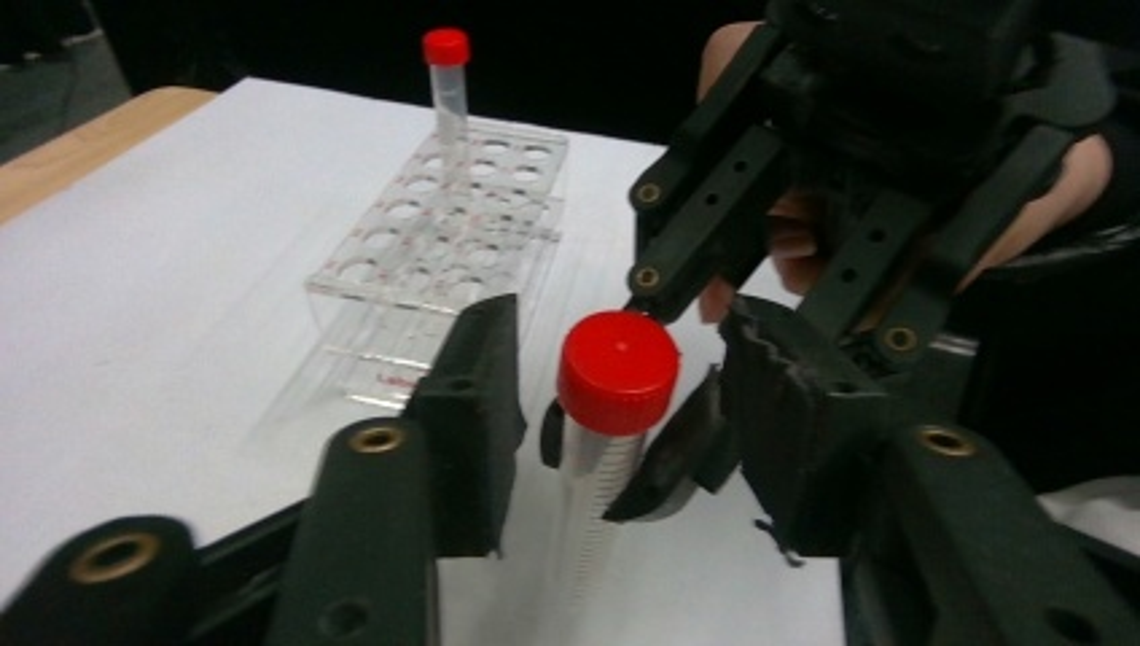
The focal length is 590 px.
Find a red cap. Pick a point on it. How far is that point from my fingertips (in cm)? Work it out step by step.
Where the fingertips would meet: pixel (619, 362), depth: about 11.4 cm
Red cap: pixel (619, 370), depth: about 9.8 cm
Ahead = object depth - fingertip depth = 9.8 - 11.4 = -1.6 cm
Right of the fingertips: about -0.1 cm
Down from the fingertips: about 0.0 cm
Distance = sqrt(ahead^2 + right^2 + down^2) = sqrt((-1.6)^2 + (-0.1)^2 + 0.0^2) = 1.6 cm
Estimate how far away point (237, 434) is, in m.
0.27
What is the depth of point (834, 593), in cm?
23.0
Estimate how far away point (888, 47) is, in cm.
11.6
